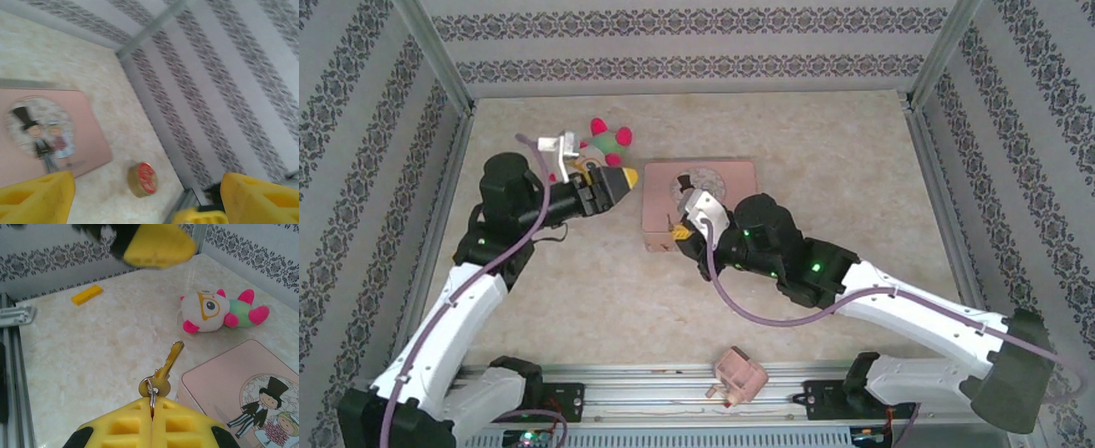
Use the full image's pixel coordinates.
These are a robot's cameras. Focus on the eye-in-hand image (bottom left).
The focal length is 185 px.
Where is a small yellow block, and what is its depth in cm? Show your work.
Pixel: (87, 294)
Endpoints: (73, 302), (100, 287)
Apparent size = sqrt((100 - 73)^2 + (302 - 287)^2) = 31 px
True size: about 9.4 cm
Distance = focal length * true size / apparent size = 185 * 9.4 / 31 = 56.1 cm
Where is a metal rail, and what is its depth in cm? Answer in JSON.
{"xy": [14, 315], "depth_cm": 46.5}
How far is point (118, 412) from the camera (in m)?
0.074
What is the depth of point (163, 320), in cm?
49.4
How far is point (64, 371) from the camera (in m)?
0.387
